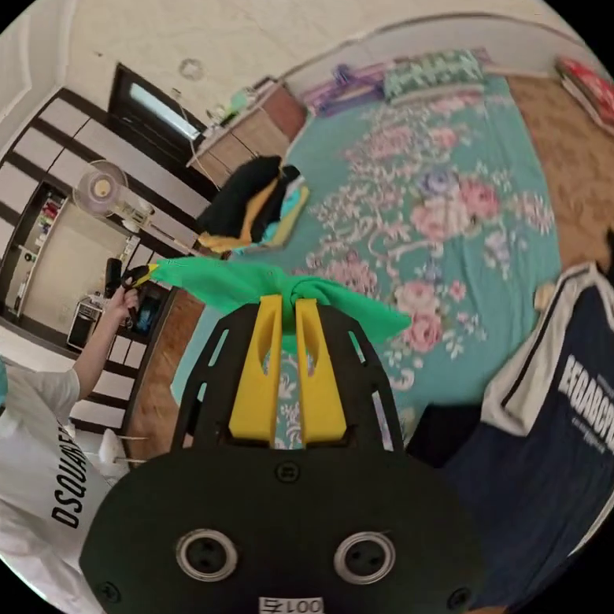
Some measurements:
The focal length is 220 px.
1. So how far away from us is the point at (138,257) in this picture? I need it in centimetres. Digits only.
215.4
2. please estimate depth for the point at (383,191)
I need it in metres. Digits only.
0.627
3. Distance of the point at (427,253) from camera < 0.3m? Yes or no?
no
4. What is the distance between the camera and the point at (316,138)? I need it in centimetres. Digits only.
103.0
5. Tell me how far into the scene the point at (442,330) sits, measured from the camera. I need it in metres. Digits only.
0.410
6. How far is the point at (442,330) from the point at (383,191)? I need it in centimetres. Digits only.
46.3
